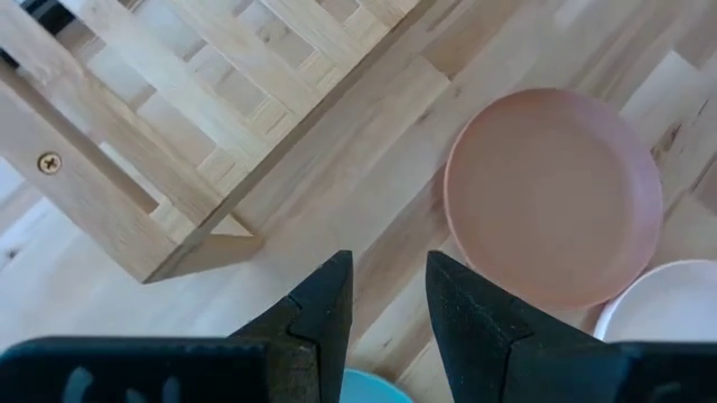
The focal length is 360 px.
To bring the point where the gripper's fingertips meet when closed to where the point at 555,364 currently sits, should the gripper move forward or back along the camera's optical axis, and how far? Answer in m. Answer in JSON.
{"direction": "back", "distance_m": 0.060}

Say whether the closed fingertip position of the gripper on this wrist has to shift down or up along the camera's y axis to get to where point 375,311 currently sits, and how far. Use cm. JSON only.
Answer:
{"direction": "down", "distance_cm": 6.9}

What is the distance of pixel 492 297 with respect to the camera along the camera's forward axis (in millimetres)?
75

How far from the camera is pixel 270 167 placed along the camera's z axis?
0.491 ft

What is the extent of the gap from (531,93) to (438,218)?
13.6 cm

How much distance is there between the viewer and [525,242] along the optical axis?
31.3 centimetres

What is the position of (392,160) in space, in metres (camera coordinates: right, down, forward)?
(0.027, -0.038, 0.315)

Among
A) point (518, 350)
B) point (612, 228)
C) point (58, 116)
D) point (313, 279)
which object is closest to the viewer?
point (518, 350)

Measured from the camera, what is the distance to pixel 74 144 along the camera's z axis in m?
0.133

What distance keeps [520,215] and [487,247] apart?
42 millimetres

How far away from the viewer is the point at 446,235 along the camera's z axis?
1.017 ft

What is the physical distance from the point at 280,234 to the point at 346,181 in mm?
71

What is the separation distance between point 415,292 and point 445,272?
0.223 m

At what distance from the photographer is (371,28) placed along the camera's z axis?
5.74 inches

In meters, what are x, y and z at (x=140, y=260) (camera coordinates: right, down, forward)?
(-0.080, 0.020, 0.130)

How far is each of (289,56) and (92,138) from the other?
0.698 ft

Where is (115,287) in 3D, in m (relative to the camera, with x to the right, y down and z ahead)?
(-0.196, 0.066, 0.288)

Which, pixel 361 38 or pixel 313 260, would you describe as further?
pixel 313 260

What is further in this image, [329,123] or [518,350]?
[329,123]

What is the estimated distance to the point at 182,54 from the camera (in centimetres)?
31.3

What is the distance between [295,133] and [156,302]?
226 mm

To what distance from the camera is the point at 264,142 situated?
5.42 inches

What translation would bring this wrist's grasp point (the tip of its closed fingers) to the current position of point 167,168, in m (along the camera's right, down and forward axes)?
(-0.082, -0.032, 0.024)

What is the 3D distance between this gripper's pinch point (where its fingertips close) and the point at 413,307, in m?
0.205

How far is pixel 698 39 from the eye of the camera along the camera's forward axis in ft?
1.141

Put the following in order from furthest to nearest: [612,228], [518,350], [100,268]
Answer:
1. [612,228]
2. [100,268]
3. [518,350]
